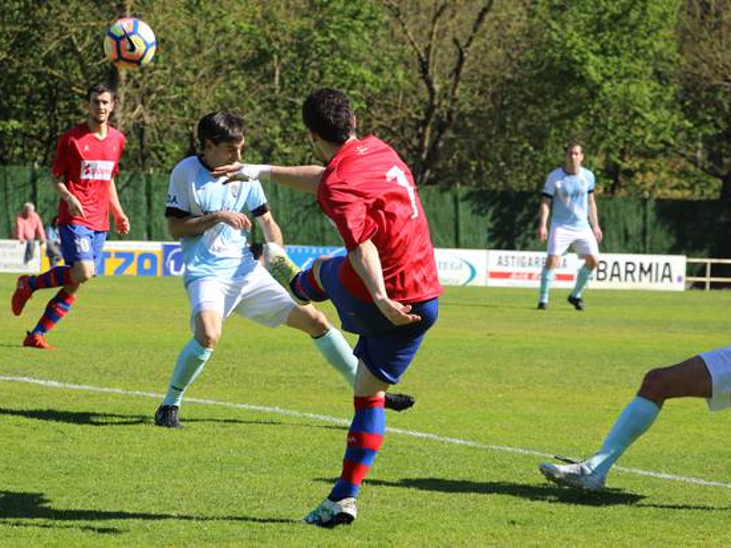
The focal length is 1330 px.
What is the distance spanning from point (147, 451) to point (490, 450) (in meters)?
2.15

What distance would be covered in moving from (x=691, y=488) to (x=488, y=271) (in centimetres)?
2645

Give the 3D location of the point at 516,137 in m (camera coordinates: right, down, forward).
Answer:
(5.34, -4.83, 47.39)

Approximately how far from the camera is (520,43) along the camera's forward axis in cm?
4733

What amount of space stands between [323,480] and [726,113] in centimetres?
4296

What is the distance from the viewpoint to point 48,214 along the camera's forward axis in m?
37.1

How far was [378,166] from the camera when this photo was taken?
238 inches

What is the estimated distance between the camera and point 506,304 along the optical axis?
923 inches

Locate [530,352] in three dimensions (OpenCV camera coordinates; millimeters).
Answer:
(1790, 852, 14598)

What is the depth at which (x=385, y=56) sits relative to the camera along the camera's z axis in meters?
45.9

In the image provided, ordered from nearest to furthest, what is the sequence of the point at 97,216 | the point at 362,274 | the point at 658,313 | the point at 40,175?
1. the point at 362,274
2. the point at 97,216
3. the point at 658,313
4. the point at 40,175

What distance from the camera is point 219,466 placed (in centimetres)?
736

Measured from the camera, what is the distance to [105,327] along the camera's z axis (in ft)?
50.7

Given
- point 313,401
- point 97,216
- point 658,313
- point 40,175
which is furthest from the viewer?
point 40,175

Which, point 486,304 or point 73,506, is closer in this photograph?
point 73,506

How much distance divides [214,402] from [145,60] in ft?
21.8

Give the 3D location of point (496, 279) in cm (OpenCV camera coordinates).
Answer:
(330, 13, 3372)

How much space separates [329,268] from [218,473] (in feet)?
4.73

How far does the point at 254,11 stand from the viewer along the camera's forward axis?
1727 inches

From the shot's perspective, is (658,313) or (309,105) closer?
(309,105)

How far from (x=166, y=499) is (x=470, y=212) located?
117 feet

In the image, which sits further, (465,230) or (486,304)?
(465,230)

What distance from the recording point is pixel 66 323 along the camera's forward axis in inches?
613
